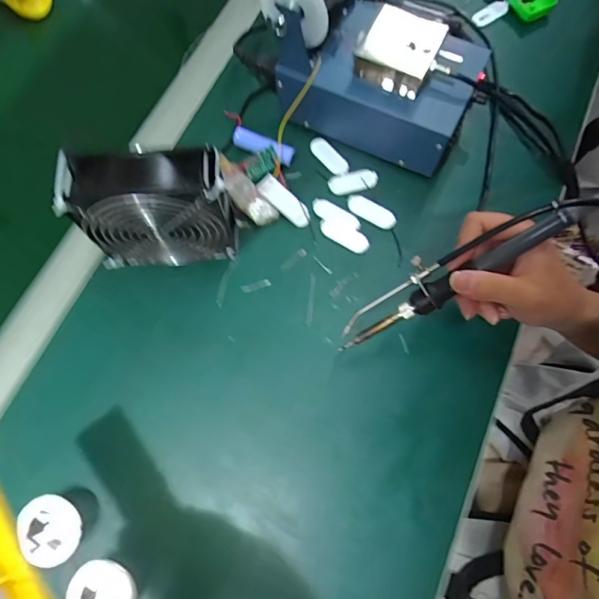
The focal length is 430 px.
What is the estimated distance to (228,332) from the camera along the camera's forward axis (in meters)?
0.402

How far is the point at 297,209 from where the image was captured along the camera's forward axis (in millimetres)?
430

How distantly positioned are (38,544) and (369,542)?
0.255 m

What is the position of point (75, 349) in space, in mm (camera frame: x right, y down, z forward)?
(-232, 52, 444)

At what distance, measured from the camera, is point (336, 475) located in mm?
362

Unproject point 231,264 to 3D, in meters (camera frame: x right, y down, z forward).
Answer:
(-0.067, -0.034, 0.420)

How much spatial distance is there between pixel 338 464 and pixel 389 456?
4.4 centimetres

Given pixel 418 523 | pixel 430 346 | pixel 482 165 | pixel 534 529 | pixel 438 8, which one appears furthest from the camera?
pixel 438 8

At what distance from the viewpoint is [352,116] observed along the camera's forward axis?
1.371 ft

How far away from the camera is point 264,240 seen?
0.433 m

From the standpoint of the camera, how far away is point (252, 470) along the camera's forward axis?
0.366m

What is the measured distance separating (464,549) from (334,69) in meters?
0.465

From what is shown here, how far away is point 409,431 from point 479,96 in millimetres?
326

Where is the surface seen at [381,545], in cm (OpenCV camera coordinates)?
(6.6, 19.9, 34.7)

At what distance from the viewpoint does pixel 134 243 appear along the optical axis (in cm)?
37.9

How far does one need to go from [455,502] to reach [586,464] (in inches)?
4.07

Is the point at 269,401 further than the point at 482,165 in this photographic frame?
No

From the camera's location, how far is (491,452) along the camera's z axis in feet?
1.447

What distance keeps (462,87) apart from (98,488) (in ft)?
1.553

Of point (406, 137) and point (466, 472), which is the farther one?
point (406, 137)

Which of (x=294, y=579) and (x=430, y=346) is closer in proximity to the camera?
(x=294, y=579)

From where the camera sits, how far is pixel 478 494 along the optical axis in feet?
1.339

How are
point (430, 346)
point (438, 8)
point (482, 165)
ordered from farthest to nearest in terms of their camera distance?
point (438, 8) → point (482, 165) → point (430, 346)
